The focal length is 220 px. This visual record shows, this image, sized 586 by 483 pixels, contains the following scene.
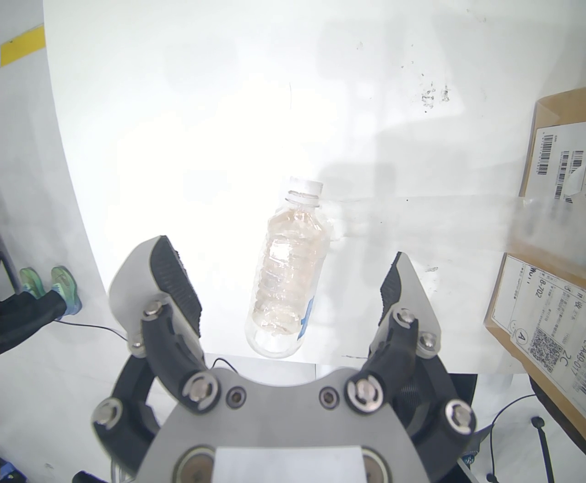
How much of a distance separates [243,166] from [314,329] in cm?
21.5

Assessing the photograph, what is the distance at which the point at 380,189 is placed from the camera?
0.707 ft

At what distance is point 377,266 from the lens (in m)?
0.241

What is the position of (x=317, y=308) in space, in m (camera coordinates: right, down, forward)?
(0.040, 0.079, 0.270)

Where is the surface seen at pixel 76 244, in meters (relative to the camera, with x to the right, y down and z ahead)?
(-1.033, -0.001, 1.029)

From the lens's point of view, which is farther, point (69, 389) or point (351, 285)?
point (69, 389)

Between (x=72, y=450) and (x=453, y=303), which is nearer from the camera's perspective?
(x=453, y=303)

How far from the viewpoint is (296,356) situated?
30.2 centimetres

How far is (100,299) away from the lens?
44.39 inches

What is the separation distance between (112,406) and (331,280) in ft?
0.727

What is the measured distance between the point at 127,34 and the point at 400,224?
340 millimetres

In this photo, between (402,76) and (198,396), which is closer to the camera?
(198,396)

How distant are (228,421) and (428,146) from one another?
9.69 inches

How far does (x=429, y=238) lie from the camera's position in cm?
22.4

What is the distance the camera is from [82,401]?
1.510 metres

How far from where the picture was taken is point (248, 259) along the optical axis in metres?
0.263

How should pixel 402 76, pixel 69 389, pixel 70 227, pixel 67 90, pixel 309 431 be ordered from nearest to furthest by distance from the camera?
pixel 309 431 → pixel 402 76 → pixel 67 90 → pixel 70 227 → pixel 69 389

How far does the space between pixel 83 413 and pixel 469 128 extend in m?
2.679

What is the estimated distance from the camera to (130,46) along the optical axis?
0.668 feet

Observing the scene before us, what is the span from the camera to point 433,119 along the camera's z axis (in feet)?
0.620

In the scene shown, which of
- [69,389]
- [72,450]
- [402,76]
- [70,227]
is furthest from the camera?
[72,450]

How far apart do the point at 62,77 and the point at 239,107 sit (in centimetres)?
21.8

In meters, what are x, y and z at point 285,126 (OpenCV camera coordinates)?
(0.001, -0.114, 0.210)
